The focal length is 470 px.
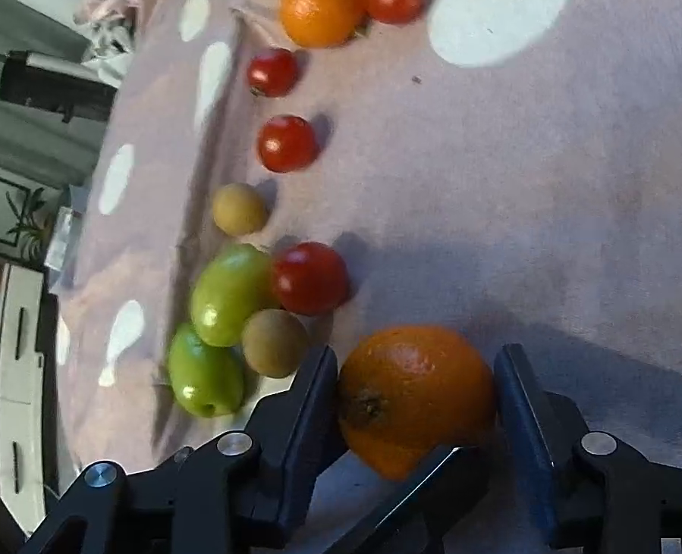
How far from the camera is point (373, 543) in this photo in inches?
3.33

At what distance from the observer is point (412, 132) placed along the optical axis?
0.175 m

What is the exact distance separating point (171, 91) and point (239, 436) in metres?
0.344

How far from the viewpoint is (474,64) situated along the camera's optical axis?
16.1 centimetres

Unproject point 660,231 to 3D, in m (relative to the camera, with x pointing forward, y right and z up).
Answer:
(0.096, 0.079, 0.010)

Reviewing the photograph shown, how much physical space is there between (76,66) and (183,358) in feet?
4.372

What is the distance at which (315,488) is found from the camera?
0.526 feet

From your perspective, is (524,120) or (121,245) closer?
(524,120)

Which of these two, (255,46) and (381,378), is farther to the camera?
(255,46)

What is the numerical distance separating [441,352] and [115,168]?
419 mm

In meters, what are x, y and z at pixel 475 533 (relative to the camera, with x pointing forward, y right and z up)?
(0.117, 0.035, -0.075)

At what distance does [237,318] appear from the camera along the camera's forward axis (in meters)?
0.185

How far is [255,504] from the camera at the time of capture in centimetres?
7.3

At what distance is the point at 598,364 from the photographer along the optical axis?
0.105m

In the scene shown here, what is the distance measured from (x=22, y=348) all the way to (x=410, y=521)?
2155mm

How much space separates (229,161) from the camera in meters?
0.241

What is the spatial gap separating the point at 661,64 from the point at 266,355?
166 millimetres

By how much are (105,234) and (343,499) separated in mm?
340

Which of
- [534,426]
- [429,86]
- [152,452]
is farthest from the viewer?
[152,452]

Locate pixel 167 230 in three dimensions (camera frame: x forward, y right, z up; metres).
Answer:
(0.296, -0.116, 0.029)

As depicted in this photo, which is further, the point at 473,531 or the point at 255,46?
the point at 255,46

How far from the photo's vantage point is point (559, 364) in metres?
0.114

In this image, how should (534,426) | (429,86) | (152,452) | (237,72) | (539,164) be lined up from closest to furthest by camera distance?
(534,426)
(539,164)
(429,86)
(152,452)
(237,72)
